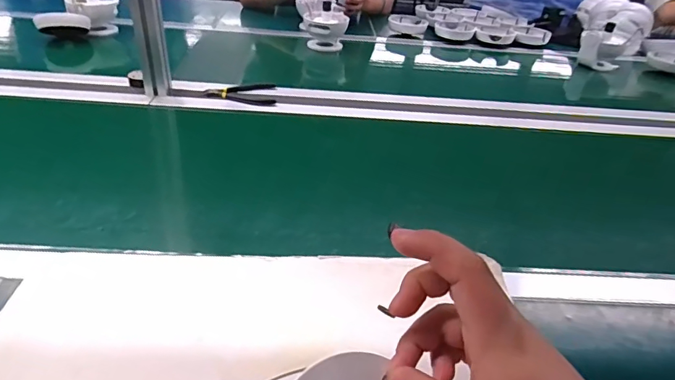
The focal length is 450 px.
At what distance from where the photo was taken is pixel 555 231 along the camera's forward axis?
26.98 inches

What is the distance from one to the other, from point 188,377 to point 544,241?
1.654 ft

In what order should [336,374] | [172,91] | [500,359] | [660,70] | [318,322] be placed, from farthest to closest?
1. [660,70]
2. [172,91]
3. [318,322]
4. [336,374]
5. [500,359]

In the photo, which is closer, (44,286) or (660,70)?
(44,286)

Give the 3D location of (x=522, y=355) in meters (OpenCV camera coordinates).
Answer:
(0.073, 0.065, 0.179)

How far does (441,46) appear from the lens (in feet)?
4.578

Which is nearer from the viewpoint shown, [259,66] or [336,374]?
[336,374]

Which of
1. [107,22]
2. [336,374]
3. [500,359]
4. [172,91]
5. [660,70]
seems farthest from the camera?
[660,70]

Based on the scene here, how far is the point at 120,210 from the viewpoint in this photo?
568 millimetres

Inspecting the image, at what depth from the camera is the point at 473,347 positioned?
0.607 feet

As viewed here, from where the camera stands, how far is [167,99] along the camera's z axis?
0.872m

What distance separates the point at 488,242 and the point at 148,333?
0.396 metres

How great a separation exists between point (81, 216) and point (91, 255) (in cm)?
7.7

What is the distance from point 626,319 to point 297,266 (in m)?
0.351

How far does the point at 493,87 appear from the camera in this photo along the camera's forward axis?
1.441 m

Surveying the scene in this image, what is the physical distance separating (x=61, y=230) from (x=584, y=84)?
132.0 cm

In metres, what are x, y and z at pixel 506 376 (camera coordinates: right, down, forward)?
(0.066, 0.072, 0.176)

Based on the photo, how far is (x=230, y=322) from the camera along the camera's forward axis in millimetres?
429

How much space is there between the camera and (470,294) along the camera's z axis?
18.7 cm

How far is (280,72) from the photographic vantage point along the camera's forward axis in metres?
1.273

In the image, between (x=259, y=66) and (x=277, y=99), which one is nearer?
(x=277, y=99)

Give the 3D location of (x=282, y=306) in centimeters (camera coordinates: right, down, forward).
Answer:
(-5.3, 11.3, 44.3)

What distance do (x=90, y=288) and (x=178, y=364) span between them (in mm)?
139
